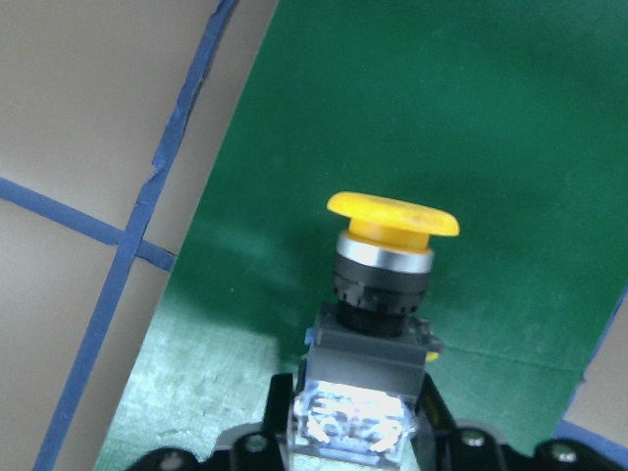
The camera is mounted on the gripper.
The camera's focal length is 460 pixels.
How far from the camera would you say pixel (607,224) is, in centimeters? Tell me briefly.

Pixel (607,224) lies at roughly 15.7 centimeters from the camera.

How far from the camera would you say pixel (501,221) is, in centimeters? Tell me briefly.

Pixel (501,221) lies at roughly 15.9 centimeters from the camera.

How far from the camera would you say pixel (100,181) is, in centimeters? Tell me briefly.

Pixel (100,181) lies at roughly 23.0 centimeters from the camera.

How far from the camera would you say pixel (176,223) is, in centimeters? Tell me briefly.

Pixel (176,223) lies at roughly 23.2 centimeters from the camera.

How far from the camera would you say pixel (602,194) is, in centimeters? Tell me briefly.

Pixel (602,194) lies at roughly 15.7 centimeters from the camera.

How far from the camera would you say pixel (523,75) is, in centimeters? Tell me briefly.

Pixel (523,75) lies at roughly 15.5 centimeters from the camera.

